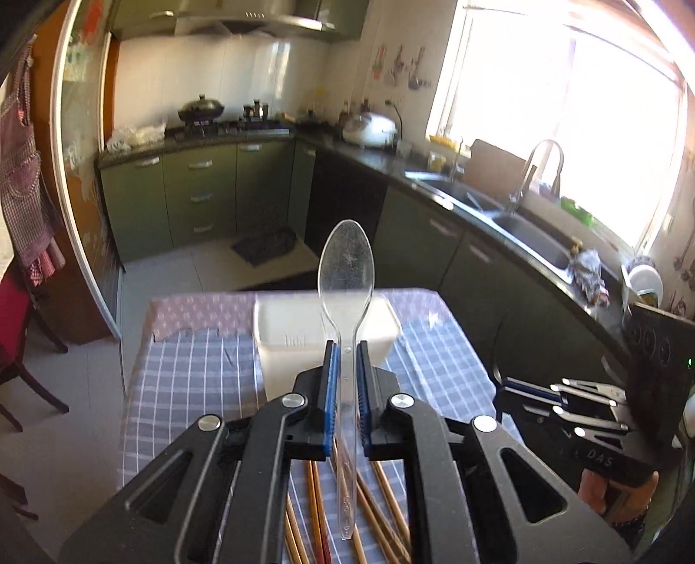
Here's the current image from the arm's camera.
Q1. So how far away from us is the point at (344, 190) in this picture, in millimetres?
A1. 1324

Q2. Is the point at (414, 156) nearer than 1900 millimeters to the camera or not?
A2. Yes.

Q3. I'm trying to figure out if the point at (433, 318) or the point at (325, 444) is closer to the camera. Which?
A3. point at (325, 444)

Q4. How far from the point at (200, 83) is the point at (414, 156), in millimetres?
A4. 1620

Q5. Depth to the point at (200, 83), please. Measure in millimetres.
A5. 1305

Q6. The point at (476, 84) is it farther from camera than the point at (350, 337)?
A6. Yes.

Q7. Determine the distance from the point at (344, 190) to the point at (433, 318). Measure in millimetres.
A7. 992

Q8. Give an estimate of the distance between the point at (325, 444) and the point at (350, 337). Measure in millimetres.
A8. 64

